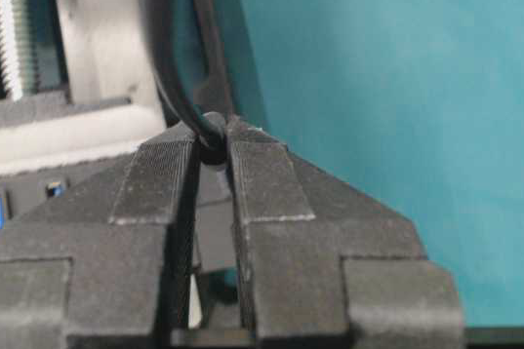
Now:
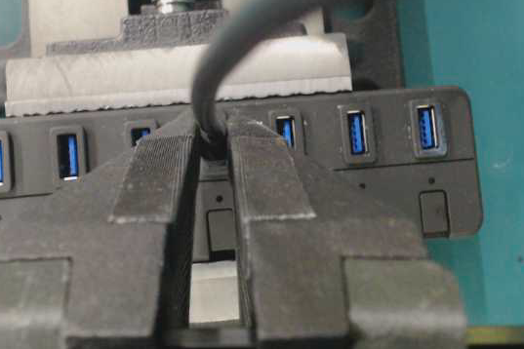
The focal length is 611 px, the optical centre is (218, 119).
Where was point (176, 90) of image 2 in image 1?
[21, 161]
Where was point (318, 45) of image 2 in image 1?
[138, 112]
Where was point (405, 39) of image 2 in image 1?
[243, 98]
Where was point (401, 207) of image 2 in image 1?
[218, 238]
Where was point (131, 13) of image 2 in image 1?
out of view
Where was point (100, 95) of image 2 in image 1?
out of view
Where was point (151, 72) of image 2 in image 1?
[0, 149]
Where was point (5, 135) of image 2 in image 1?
out of view
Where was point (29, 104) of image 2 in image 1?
out of view
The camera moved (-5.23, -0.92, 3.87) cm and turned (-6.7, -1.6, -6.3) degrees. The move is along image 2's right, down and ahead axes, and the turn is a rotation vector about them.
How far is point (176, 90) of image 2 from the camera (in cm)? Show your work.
Match in image 1: (21, 161)
Lens distortion: small
Without the rotation = (21, 161) rotated by (6.7, 1.6, 6.3) degrees = (40, 69)
Disparity in x = 40 − 176 = -136 px
Pixels from centre = 40 − 218 = -178 px
Depth = (focal length × move right − pixels from centre × move ahead) / disparity = (611 × (-5.23) − (-178) × 3.87) / (-136) = (-3195.53 − (-688.86)) / (-136) = -2506.67 / (-136) = 18.4 cm
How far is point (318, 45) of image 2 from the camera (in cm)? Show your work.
Match in image 1: (138, 112)
Lens distortion: small
Without the rotation = (138, 112) rotated by (6.7, 1.6, 6.3) degrees = (160, 33)
Disparity in x = 160 − 318 = -158 px
Pixels from centre = 160 − 218 = -58 px
Depth = (focal length × move right − pixels from centre × move ahead) / disparity = (611 × (-5.23) − (-58) × 3.87) / (-158) = (-3195.53 − (-224.46)) / (-158) = -2971.07 / (-158) = 18.8 cm
